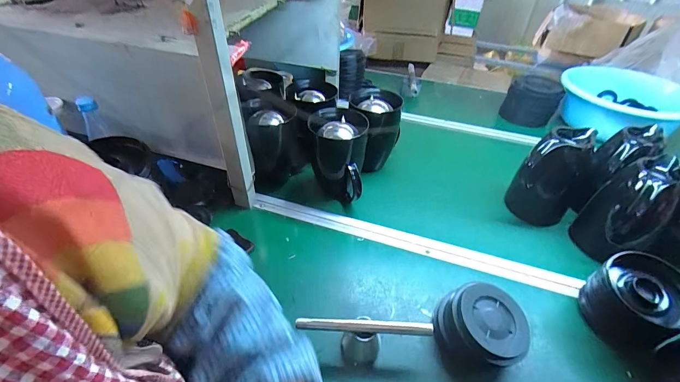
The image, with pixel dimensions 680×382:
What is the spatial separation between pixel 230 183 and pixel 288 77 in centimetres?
65.4

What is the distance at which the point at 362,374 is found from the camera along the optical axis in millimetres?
498

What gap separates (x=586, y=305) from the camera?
59.5cm

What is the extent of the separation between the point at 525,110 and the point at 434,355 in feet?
3.15

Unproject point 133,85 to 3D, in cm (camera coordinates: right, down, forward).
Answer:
(-43.9, -22.5, 69.9)

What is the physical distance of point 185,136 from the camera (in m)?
0.74

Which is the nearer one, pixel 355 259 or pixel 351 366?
pixel 351 366

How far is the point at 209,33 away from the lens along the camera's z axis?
1.658 ft

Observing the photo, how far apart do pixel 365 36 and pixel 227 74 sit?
1.39 metres

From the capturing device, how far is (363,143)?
2.237 feet

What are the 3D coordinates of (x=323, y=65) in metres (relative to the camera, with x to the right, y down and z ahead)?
(-0.055, -0.430, 1.128)

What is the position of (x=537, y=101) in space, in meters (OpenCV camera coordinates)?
(0.666, -0.300, 1.106)

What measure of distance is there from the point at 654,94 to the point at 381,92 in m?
1.01

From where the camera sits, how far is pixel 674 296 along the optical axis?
1.633 feet

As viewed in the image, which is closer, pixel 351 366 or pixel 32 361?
pixel 32 361

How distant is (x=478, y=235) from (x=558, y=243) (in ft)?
0.56

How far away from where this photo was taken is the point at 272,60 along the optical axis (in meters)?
1.16

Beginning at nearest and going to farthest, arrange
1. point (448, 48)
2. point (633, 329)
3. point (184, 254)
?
point (184, 254) → point (633, 329) → point (448, 48)

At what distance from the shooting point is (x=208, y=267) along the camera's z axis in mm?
334

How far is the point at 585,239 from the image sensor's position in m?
0.73

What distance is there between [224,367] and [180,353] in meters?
0.05

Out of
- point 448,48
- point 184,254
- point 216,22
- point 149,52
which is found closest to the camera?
point 184,254
